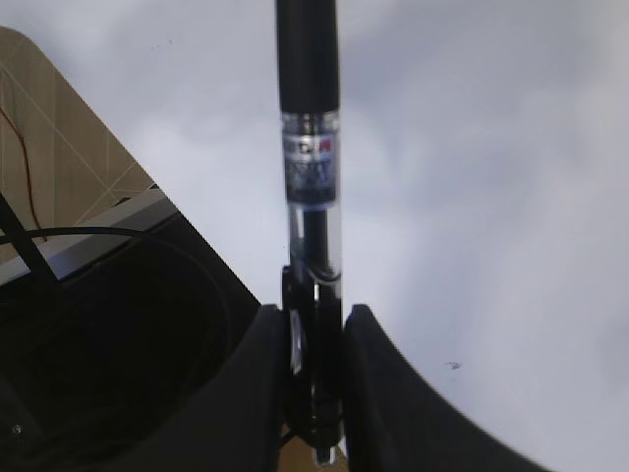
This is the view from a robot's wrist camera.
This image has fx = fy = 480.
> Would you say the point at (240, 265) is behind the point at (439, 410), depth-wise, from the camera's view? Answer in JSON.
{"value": true}
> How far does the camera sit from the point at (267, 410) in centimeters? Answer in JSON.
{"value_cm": 7.3}
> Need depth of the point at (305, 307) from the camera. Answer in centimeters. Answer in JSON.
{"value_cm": 11.1}
